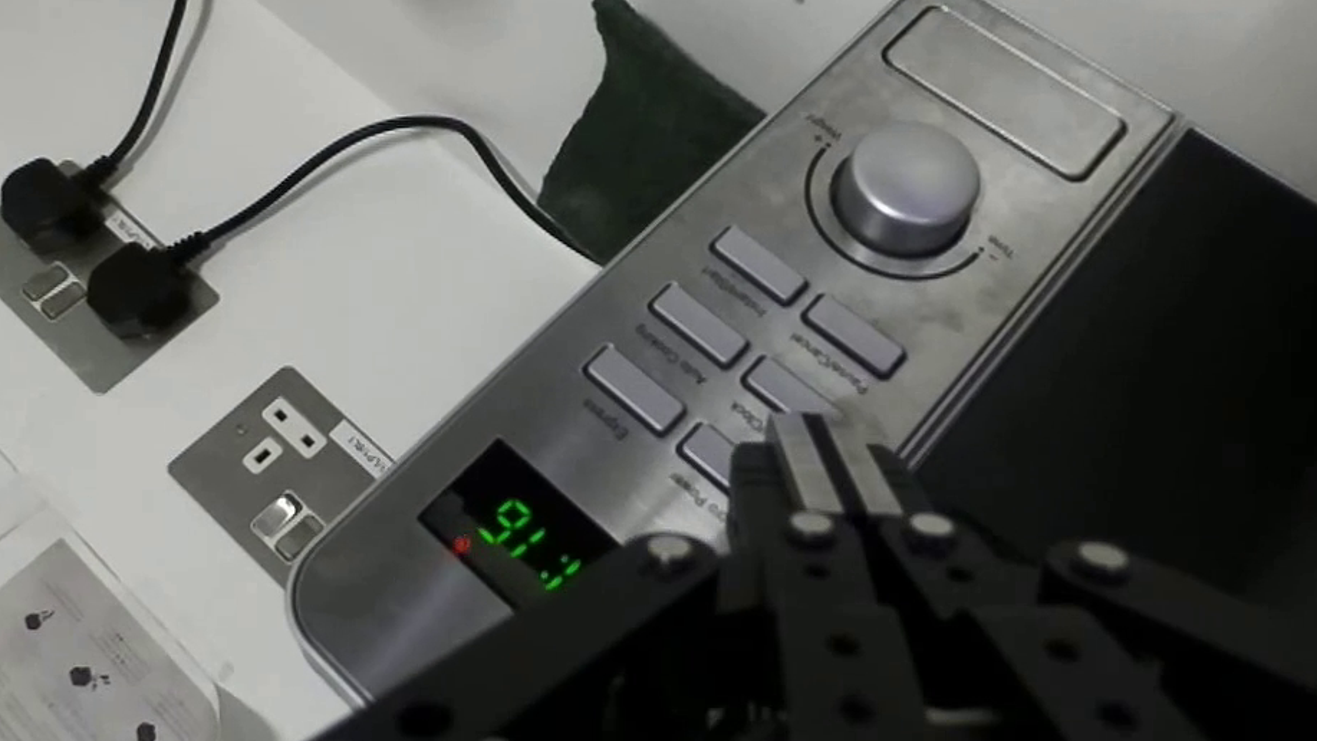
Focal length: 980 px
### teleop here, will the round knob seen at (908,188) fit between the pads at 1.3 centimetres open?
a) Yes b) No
b)

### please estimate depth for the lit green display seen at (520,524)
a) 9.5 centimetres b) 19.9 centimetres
b)

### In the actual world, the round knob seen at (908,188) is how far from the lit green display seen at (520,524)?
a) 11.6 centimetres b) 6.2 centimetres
a)

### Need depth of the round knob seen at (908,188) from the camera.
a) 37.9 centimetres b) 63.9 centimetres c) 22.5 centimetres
c)

